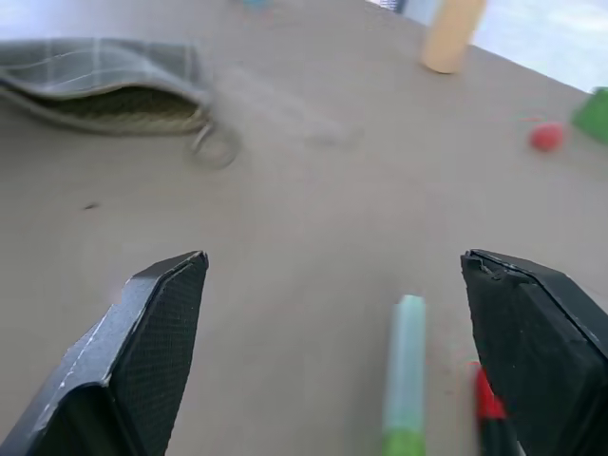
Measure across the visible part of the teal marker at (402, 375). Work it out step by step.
True span ≈ 2.0 cm
Endpoints: (387, 375), (424, 375)
Apparent span = 424 - 387 = 37 px
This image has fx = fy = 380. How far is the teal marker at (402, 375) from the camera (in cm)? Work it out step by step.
Depth = focal length * true span / apparent span = 380 * 2.0 / 37 = 20.5 cm
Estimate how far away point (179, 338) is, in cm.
8.0
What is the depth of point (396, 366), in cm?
21.1
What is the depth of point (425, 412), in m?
0.204
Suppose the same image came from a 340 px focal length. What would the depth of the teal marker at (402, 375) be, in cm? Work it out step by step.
Depth = focal length * true span / apparent span = 340 * 2.0 / 37 = 18.4 cm
